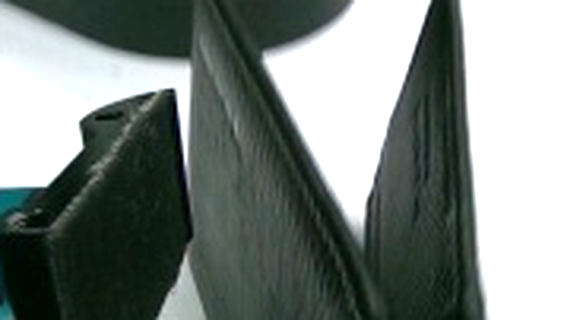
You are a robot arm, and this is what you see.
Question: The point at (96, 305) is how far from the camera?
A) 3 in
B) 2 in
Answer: A

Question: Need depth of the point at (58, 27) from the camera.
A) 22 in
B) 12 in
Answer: B

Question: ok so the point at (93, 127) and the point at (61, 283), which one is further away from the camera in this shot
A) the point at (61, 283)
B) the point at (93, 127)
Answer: B

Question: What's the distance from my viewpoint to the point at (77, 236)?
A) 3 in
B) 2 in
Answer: A

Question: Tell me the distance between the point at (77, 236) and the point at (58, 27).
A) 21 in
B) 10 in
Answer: B

